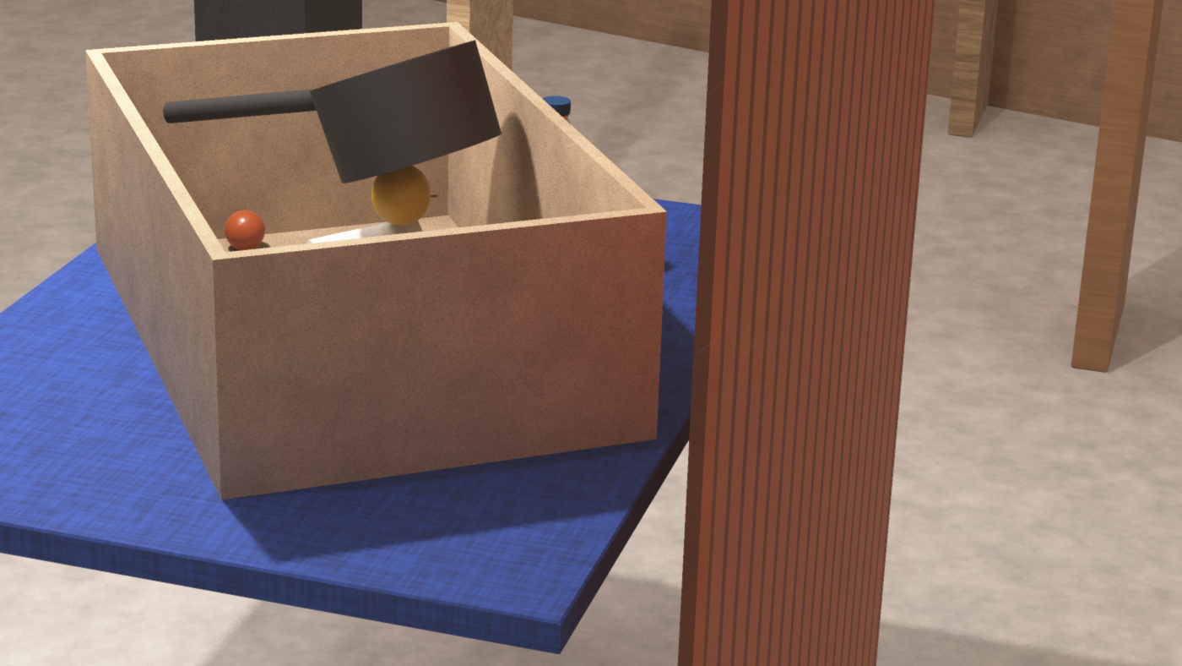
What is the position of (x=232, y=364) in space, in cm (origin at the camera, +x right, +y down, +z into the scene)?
(-29.9, 2.6, 202.3)

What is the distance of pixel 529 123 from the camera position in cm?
239.3

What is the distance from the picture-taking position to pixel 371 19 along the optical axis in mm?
5882

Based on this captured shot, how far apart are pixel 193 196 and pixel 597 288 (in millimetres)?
639

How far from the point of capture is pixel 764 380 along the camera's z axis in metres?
1.943

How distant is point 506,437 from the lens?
2.144 m

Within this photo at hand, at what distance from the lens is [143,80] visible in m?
2.513

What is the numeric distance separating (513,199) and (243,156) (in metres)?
0.318

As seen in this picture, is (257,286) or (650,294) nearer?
(257,286)

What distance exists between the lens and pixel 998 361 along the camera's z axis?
4122mm

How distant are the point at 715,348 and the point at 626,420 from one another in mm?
434

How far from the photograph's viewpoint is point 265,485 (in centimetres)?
207.8

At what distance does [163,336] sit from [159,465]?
0.168m

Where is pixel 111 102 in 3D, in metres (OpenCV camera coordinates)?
(-0.468, -0.225, 2.372)

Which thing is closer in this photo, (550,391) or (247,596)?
(247,596)

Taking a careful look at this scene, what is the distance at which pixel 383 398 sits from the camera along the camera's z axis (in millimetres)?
2086

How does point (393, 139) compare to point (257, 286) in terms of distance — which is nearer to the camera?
point (257, 286)

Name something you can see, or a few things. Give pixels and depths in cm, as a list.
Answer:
- pot [380,111]: 230.2 cm
